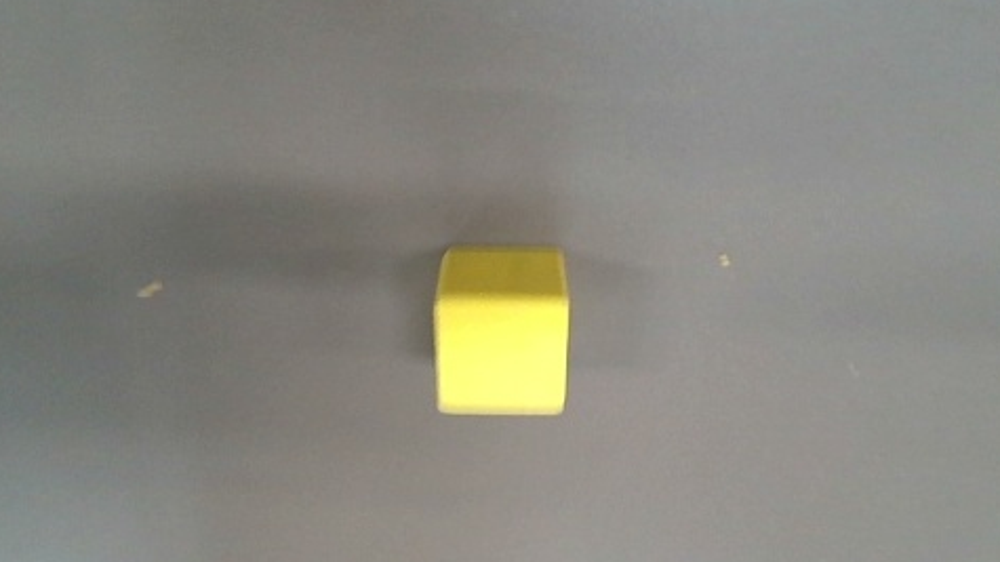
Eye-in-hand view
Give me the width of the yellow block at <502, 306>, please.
4.9 centimeters
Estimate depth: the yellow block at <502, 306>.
30.0 centimeters
